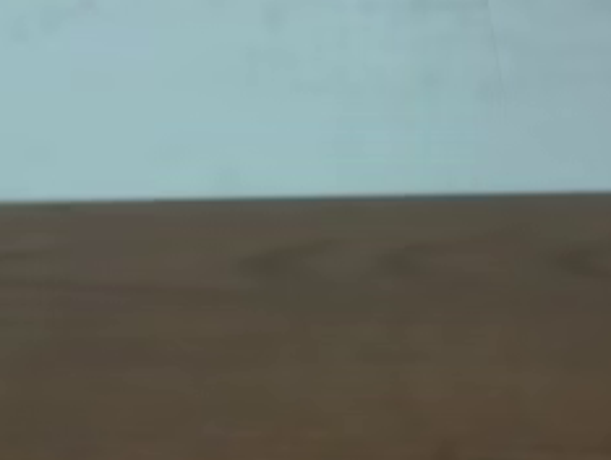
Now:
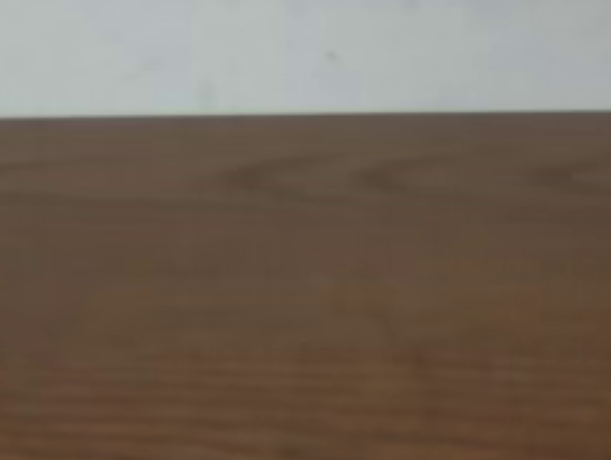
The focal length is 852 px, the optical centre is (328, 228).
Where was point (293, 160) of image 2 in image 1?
[313, 245]
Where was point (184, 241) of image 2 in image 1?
[206, 331]
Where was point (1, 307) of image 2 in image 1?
[27, 399]
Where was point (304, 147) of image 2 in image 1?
[323, 231]
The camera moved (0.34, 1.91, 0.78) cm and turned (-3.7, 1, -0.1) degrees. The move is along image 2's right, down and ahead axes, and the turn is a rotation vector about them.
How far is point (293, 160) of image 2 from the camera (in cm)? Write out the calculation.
Match in image 1: (313, 245)
Lens distortion: small
Without the rotation = (313, 245) rotated by (3.7, -1, 0.1) degrees = (298, 190)
Disparity in y = 190 - 160 = 30 px
Pixels from centre = 190 - 228 = -38 px
Depth = (focal length · move down - pixels from centre · move ahead) / disparity = (852 · 1.91 - (-38) · 0.78) / 30 = (1627.32 - (-29.64)) / 30 = 1656.96 / 30 = 55.2 cm
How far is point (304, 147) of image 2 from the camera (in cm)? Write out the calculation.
Match in image 1: (323, 231)
Lens distortion: small
Without the rotation = (323, 231) rotated by (3.7, -1, 0.1) degrees = (308, 176)
Disparity in y = 176 - 147 = 29 px
Pixels from centre = 176 - 228 = -52 px
Depth = (focal length · move down - pixels from centre · move ahead) / disparity = (852 · 1.91 - (-52) · 0.78) / 29 = (1627.32 - (-40.56)) / 29 = 1667.88 / 29 = 57.5 cm
